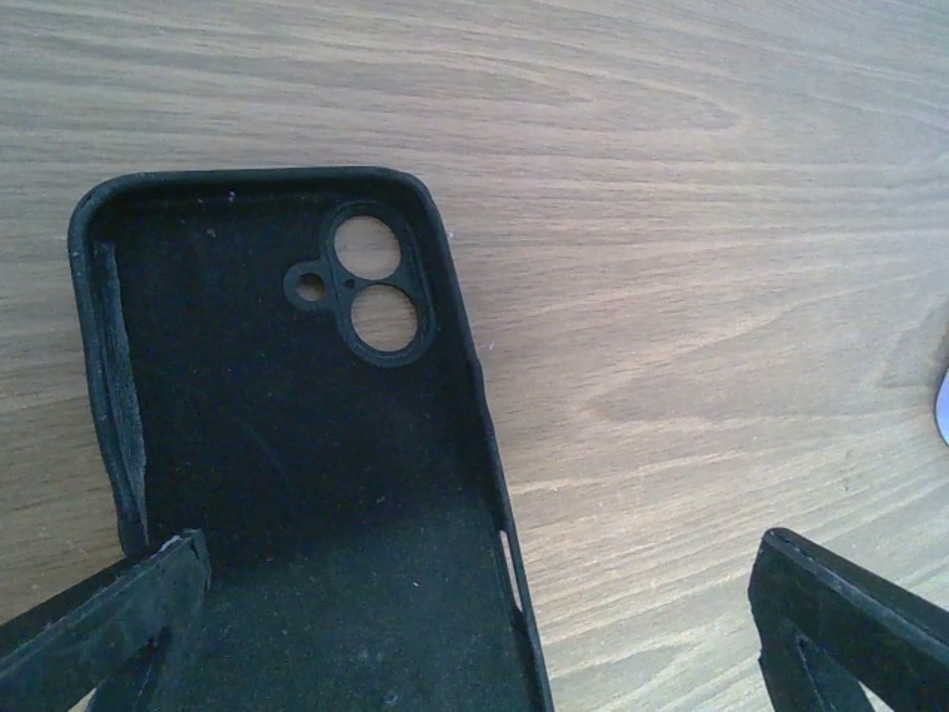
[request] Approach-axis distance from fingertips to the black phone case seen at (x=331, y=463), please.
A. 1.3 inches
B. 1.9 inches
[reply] A
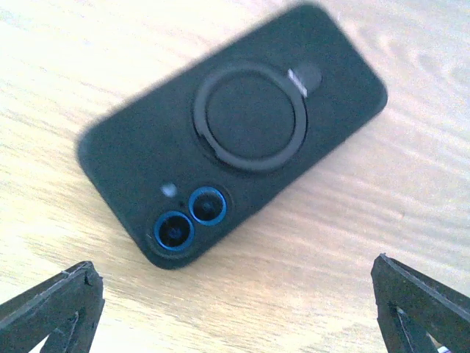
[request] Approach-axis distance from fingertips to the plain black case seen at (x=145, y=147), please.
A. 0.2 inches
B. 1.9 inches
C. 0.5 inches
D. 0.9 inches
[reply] B
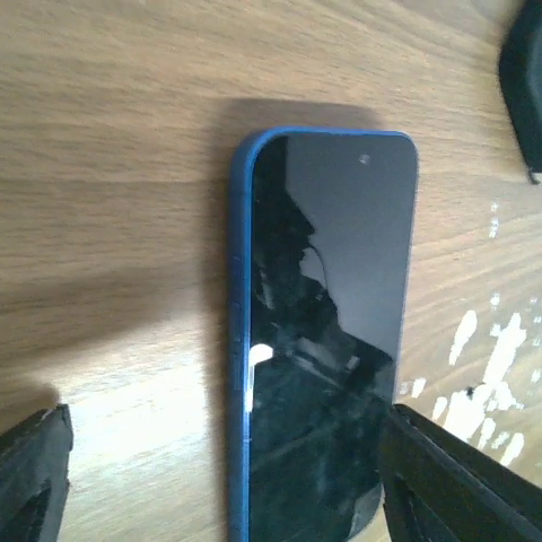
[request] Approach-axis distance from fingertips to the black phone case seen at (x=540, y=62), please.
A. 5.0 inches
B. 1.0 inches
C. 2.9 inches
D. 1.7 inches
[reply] A
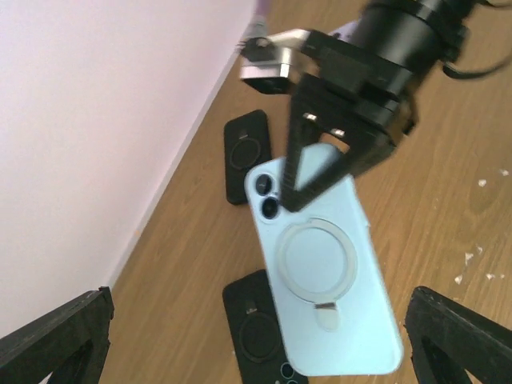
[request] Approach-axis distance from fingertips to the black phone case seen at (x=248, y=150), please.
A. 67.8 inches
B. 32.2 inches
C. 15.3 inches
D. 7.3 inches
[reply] C
